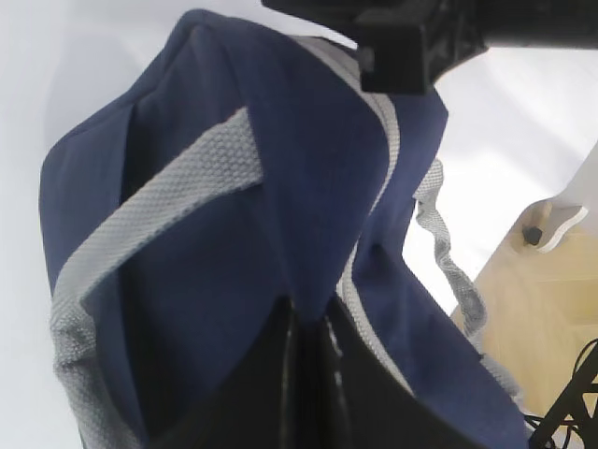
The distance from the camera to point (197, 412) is 0.069 m.
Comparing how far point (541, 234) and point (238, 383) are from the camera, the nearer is point (238, 383).
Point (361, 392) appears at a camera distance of 0.075 m.
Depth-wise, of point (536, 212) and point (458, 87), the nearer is point (458, 87).
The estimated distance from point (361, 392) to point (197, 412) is 0.026 m.
